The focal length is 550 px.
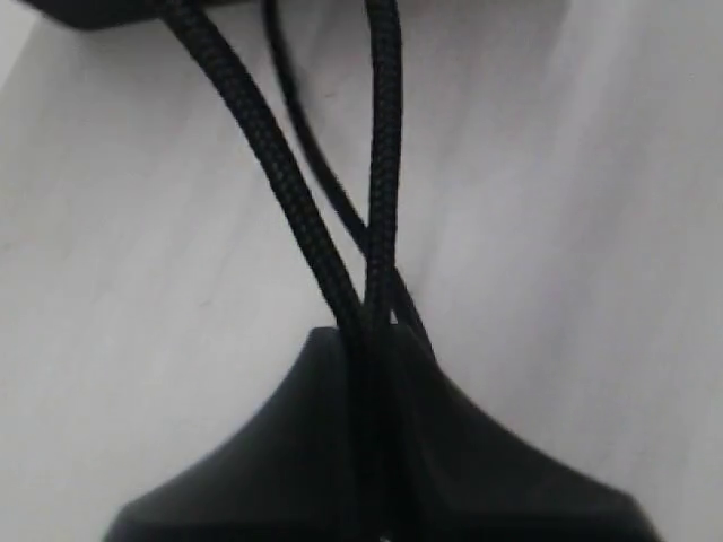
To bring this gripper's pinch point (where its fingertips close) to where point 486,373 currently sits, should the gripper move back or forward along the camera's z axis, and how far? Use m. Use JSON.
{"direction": "forward", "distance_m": 0.121}

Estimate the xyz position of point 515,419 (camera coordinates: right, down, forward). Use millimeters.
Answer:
(66, 73, 235)

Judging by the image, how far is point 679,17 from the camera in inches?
10.11

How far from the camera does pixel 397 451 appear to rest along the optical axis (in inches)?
2.83

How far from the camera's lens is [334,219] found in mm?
259

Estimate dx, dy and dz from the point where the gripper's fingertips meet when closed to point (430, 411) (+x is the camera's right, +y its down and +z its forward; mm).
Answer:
(9, -8, -39)

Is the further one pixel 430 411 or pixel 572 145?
pixel 572 145

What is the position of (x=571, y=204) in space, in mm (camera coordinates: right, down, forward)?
(94, -18, 249)

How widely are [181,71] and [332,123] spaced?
83 millimetres

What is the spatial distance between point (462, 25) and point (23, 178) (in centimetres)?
23.1

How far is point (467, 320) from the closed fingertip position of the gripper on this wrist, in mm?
134

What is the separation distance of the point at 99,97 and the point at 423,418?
0.27m

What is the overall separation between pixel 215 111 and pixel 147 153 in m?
0.04

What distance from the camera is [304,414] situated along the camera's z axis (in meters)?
0.08

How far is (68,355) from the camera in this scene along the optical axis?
0.26 m

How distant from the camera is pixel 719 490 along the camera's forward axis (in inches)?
8.70

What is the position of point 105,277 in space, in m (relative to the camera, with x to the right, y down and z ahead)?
(-0.122, 0.015, 0.269)

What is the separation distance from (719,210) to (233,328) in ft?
0.72

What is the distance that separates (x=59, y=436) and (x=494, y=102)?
25.3cm

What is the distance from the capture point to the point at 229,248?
26.4cm

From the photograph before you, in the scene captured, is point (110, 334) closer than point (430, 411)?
No

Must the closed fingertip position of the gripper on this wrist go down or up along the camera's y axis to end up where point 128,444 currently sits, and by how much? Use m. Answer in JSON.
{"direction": "down", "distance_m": 0.057}

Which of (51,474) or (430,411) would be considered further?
(51,474)

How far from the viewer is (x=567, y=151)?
0.25 m

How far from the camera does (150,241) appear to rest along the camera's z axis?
10.60 inches
